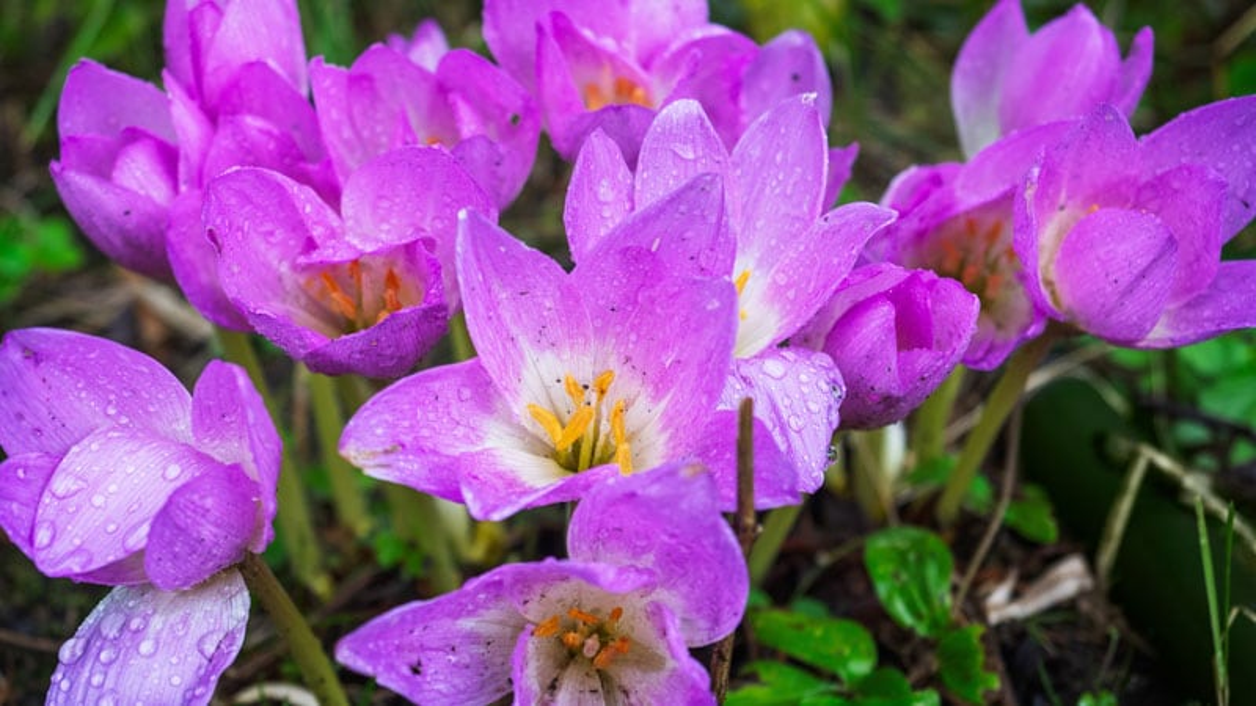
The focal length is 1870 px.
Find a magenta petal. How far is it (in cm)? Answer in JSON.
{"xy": [239, 433], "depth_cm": 29.7}
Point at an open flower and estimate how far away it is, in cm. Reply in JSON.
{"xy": [554, 375], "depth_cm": 31.6}
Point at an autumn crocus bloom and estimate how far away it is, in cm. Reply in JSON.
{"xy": [746, 256], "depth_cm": 33.5}
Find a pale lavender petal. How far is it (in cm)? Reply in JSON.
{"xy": [109, 499], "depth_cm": 29.1}
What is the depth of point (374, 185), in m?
0.319
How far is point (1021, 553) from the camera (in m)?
0.442
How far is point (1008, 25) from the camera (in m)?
0.385
